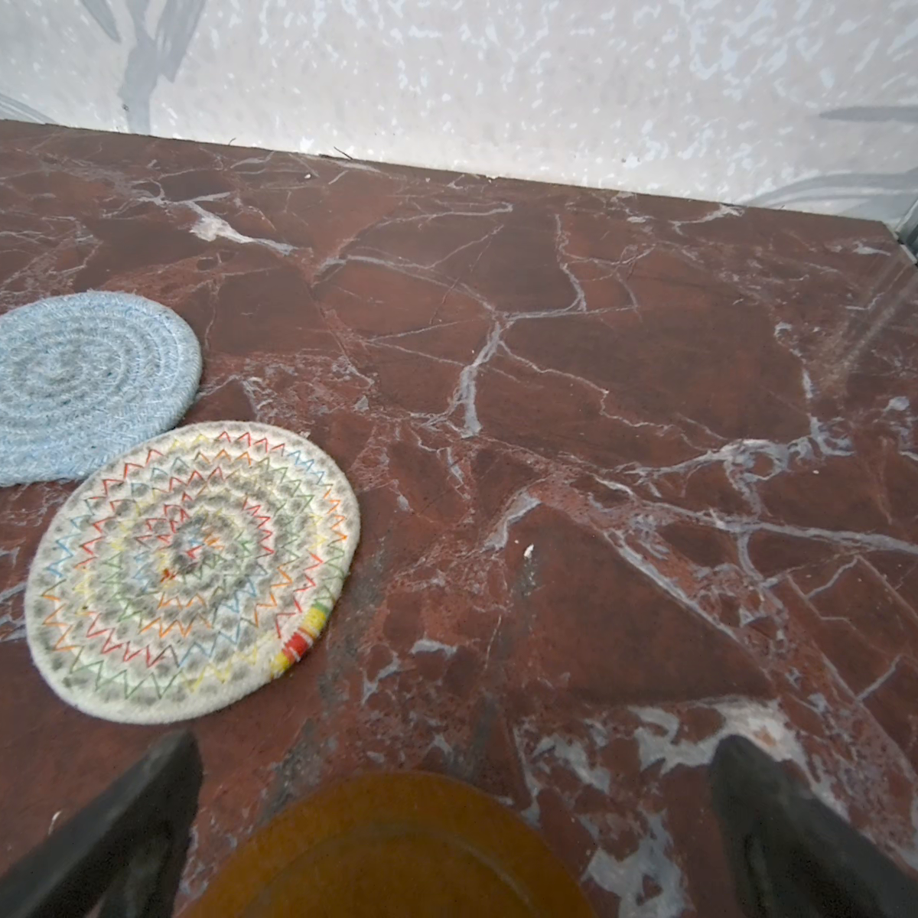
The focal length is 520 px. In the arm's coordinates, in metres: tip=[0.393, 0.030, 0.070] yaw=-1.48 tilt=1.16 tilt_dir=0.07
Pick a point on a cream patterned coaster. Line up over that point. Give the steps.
Cream patterned coaster: at (193, 556)
Going straight down, the gripper lands at: (430, 807)
Error right in the image ~ -0.081 m
Error up in the image ~ 0.068 m
Image right, in the arm's axes = (cos(yaw), sin(yaw)) = (cos(-1.48), sin(-1.48)) = (0.091, -0.996)
Image up, in the arm's axes = (-sin(yaw), cos(yaw)) = (0.996, 0.091)
Move = error right * image right + error up * image up = -0.081 * (0.091, -0.996) + 0.068 * (0.996, 0.091) = (0.060, 0.087) m
Target = tip + move = (0.393, 0.030) + (0.060, 0.087) = (0.453, 0.117) m
Distance to move = sqrt(0.060**2 + 0.087**2) = 0.106 m
Lined up to begin with (within 0.02 m)? 0.106 >= 0.02, so no
